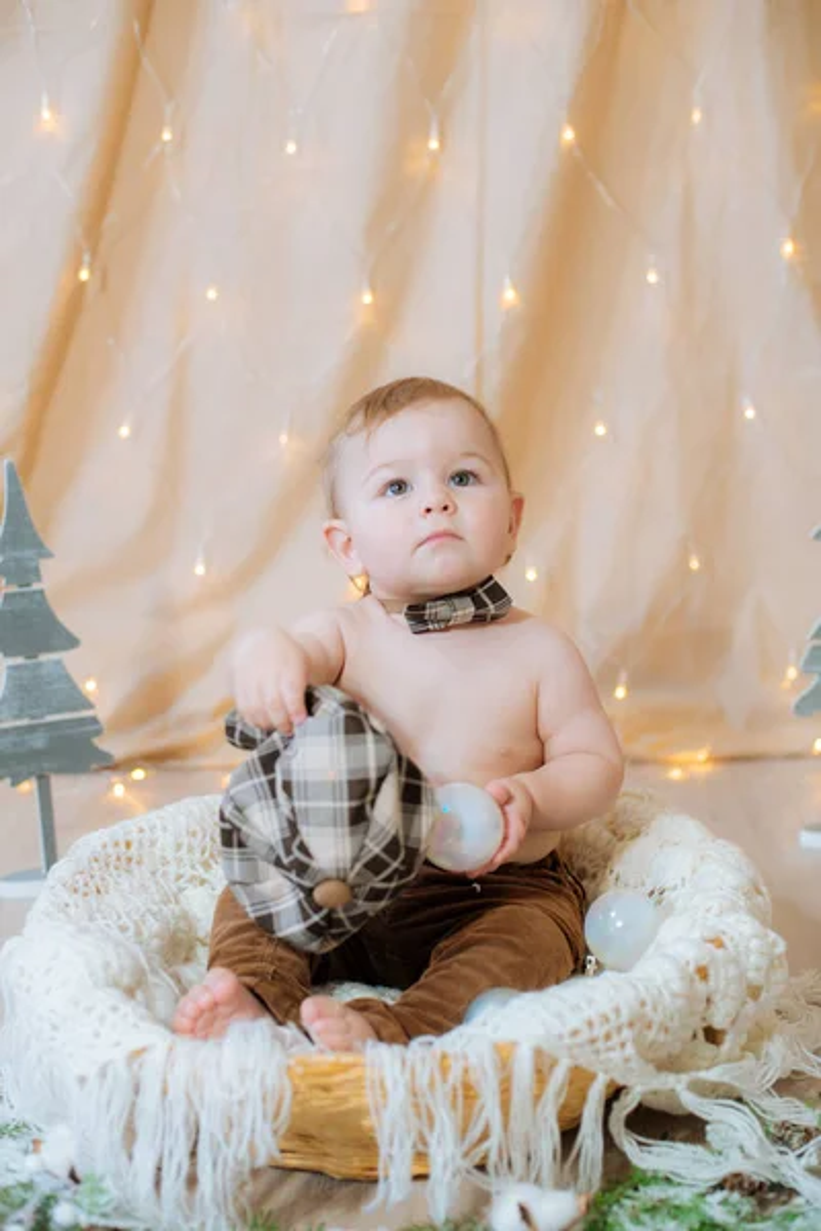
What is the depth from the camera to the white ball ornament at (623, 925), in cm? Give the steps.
Opposite edges: (623, 890), (623, 972)
Physical span across the view ~ 6.7 cm
Span in pixels = 972 - 890 = 82 px
Focal length ~ 1400 px
Distance = focal length * physical span / span in pixels = 1400 * 6.7 / 82 = 114.4 cm
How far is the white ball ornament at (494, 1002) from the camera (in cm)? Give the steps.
Opposite edges: (463, 1021), (519, 991)
Physical span across the view ~ 4.7 cm
Span in pixels = sqrt((519 - 463)**2 + (1021 - 991)**2) = 64 px
Distance = focal length * physical span / span in pixels = 1400 * 4.7 / 64 = 102.8 cm
